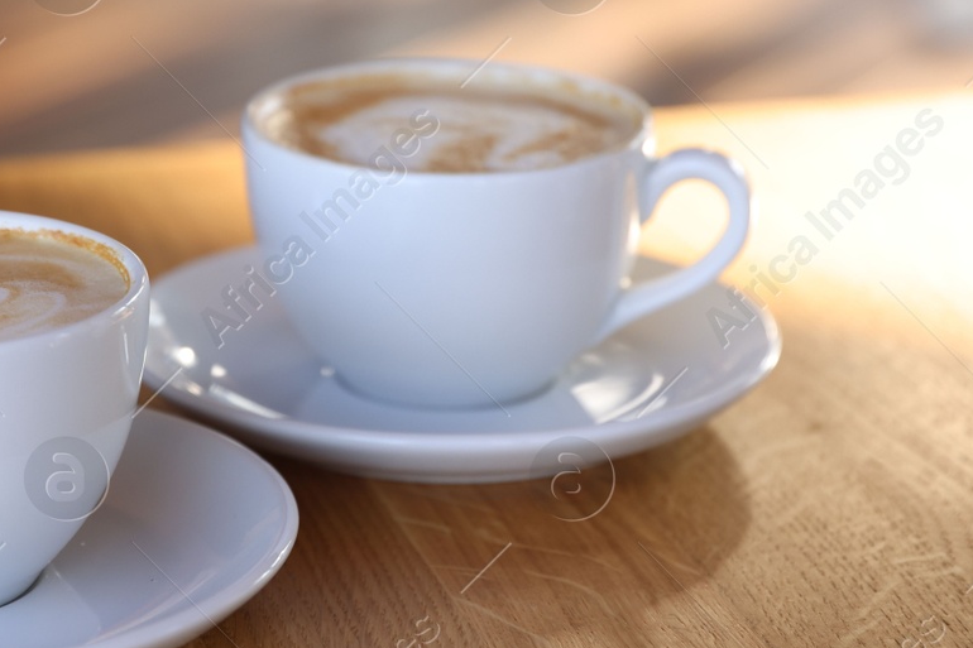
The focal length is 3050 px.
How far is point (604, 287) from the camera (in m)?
0.691
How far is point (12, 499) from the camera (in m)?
0.576
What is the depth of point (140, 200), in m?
0.858
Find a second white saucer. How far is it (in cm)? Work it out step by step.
Position in the image: (454, 446)
Endpoints: (144, 380), (751, 385)
Apparent size = √((751 - 144)² + (385 - 380)²) = 607 px
Physical size ≈ 13.9 cm
Depth = focal length × physical size / apparent size = 3050 × 13.9 / 607 = 69.8 cm
